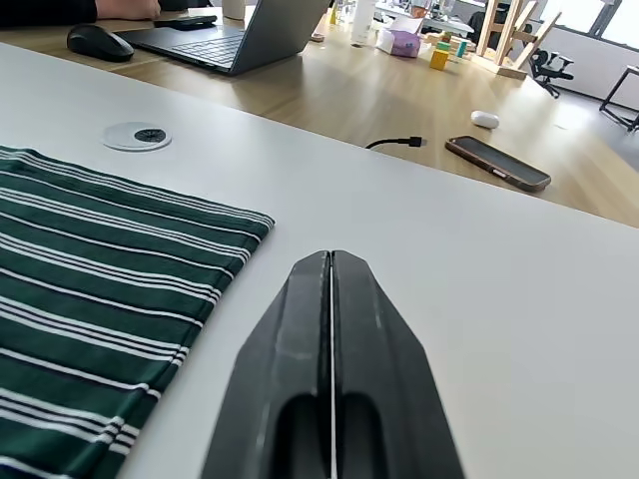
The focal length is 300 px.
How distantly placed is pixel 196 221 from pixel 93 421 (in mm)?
142

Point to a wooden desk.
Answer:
(379,90)

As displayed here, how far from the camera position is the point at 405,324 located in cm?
6.5

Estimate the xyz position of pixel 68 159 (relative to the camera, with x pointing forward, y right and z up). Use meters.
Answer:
(0.262, -0.221, 0.081)

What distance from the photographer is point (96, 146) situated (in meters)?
0.286

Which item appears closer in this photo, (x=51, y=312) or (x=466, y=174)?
(x=51, y=312)

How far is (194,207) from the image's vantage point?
247 mm

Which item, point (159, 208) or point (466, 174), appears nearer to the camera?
point (159, 208)

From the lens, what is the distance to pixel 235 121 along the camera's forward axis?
15.22 inches

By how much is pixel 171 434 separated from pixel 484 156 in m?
0.496

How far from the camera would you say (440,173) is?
0.380 m

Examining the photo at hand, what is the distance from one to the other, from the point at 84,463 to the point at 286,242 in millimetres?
165

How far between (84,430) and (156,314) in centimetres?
6.0

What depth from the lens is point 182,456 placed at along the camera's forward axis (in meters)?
0.133

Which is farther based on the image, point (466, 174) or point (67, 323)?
point (466, 174)

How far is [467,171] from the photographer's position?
0.429 meters

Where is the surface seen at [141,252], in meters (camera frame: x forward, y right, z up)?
(0.201, -0.120, 0.000)

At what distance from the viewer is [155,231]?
218 mm
